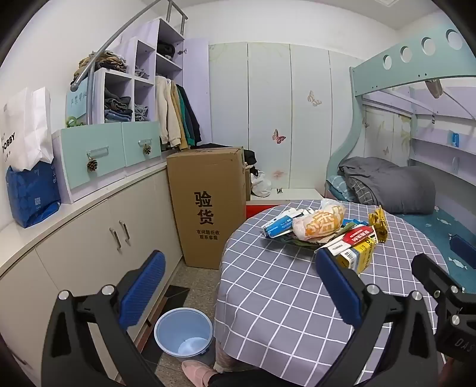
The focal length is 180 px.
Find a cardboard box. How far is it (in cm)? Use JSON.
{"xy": [207, 183], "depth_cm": 104.4}
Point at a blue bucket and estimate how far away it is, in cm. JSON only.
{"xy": [184, 331], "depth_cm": 69.1}
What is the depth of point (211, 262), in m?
1.252
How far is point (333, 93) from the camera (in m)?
1.358
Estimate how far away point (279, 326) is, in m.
0.197
